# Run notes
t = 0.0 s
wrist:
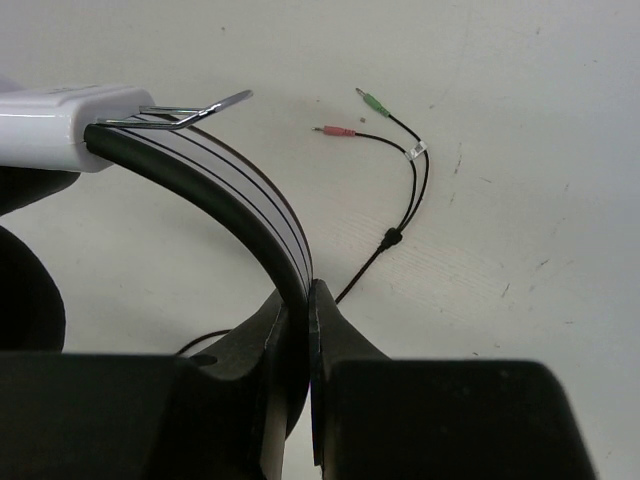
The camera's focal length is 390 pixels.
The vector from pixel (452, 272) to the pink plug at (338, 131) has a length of 191 mm.
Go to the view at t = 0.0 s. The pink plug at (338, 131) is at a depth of 425 mm.
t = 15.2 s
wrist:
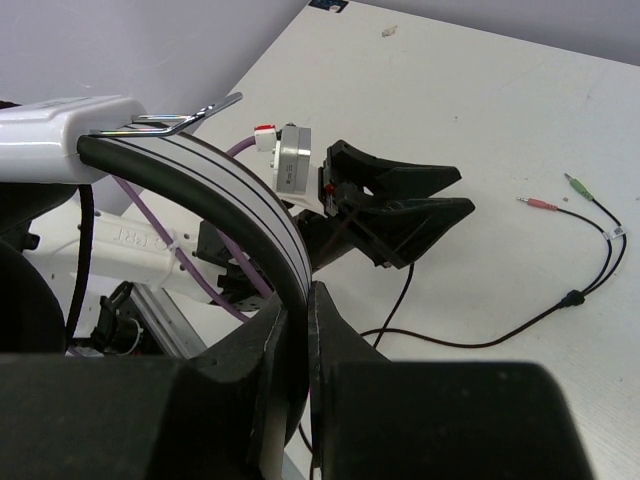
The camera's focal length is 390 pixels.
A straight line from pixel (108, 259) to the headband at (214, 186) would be 321 mm long.
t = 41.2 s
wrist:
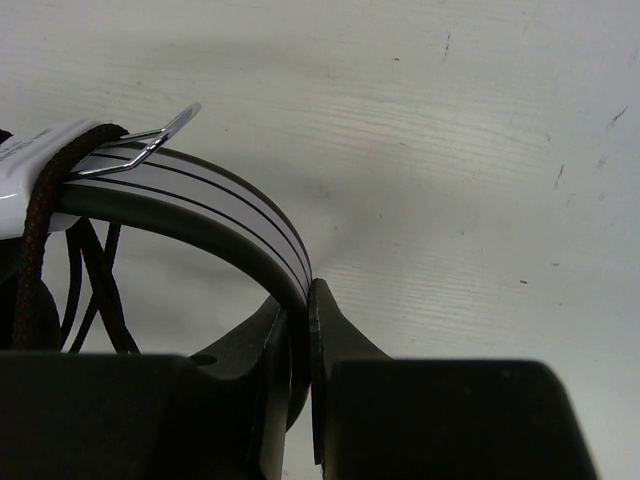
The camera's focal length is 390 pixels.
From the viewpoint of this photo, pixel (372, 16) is 231 mm away.
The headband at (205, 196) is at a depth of 101 mm.
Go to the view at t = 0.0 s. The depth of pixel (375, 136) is 419 mm.
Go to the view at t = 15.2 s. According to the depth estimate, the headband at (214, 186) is 98 mm from the camera.
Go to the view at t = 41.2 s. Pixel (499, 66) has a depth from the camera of 227 mm.
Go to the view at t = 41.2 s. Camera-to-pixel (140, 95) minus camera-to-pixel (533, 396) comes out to 230 mm.
